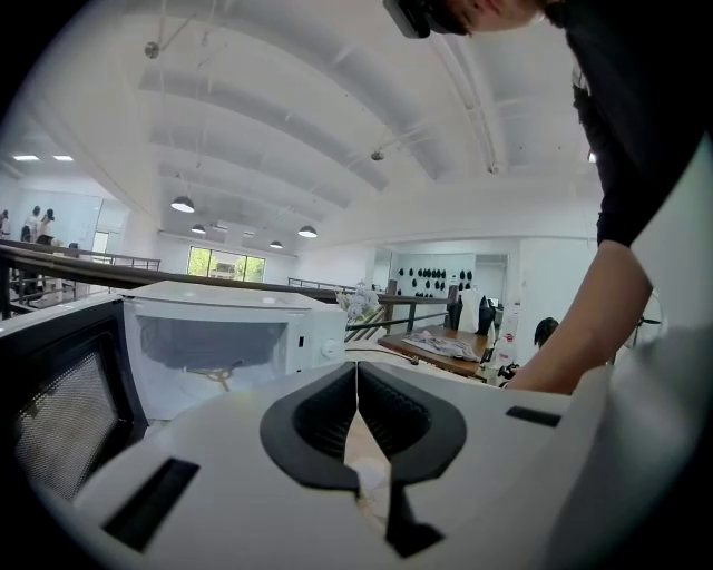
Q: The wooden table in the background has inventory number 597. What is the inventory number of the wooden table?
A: 597
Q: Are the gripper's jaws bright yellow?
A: No, the gripper's jaws are black.
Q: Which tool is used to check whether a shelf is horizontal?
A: A spirit level
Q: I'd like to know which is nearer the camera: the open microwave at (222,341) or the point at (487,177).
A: open microwave at (222,341)
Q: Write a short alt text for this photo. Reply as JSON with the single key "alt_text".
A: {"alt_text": "Wide-angle view past black gripper jaws toward a white appliance in a bright white room with an arched ceiling"}
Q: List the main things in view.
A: Black gripper jaws, microwave, wooden table, railing, hanging lamps, window, a person's arm
